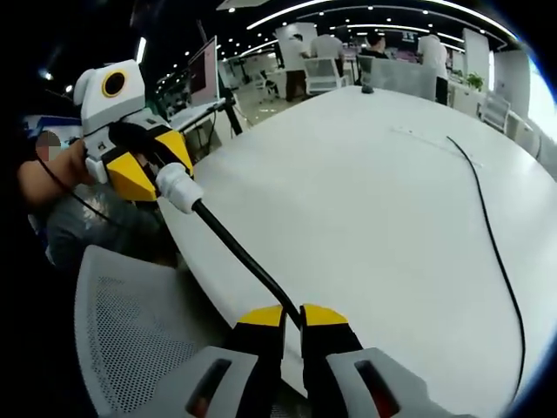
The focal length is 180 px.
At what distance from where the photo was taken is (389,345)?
136 millimetres

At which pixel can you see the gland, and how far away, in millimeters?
(178, 186), 95 millimeters

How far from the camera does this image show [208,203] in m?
0.369

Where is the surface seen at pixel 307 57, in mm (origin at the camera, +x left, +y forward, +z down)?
(-287, 1782, -2118)

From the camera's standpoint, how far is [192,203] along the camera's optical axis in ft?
0.309

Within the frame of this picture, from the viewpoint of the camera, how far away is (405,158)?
0.328 metres

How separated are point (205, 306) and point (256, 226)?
0.499 feet

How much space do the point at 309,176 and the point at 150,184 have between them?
29.3 cm

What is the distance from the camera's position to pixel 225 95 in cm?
54.4

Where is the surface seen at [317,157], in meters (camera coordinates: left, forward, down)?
(-0.069, 0.393, -0.130)

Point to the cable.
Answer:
(236, 249)

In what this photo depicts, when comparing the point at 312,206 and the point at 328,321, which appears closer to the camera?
the point at 328,321

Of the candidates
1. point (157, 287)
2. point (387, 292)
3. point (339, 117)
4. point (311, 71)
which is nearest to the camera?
point (387, 292)

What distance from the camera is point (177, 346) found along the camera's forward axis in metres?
0.153

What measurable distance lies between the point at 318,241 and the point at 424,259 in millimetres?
153

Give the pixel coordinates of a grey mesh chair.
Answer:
(131,331)

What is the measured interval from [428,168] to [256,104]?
14.801 feet

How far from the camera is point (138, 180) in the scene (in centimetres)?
9.3

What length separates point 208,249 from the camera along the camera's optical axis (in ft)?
0.929

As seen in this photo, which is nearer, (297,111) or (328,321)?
(328,321)
